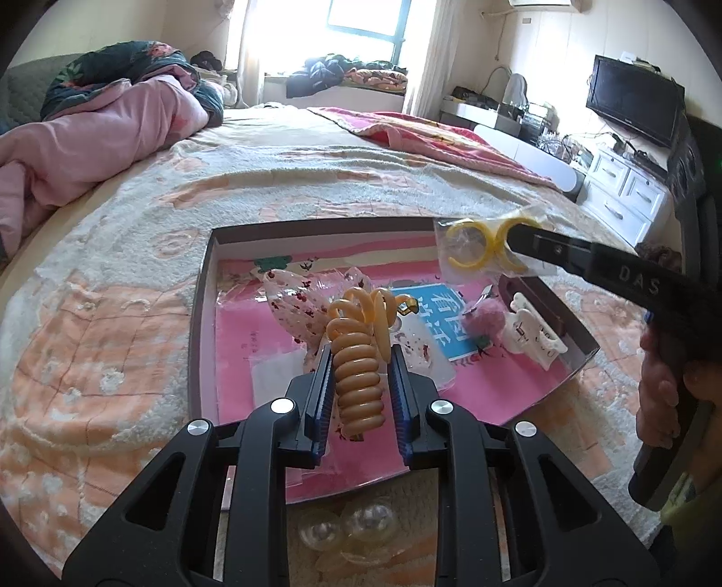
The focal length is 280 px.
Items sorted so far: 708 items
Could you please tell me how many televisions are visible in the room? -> There is one television.
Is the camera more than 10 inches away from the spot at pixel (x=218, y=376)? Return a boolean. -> false
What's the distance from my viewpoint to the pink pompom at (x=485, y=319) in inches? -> 7.8 inches
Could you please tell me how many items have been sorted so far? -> So far, 708 items have been sorted.
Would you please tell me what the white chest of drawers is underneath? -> The white chest of drawers is below the wall-mounted television.
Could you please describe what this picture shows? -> A black gripper holds a coiled tan hair tie above an open box of small accessories on a bed, while a hand holds another black gripper at the right.
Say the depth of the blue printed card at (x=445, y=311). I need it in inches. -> 9.3 inches
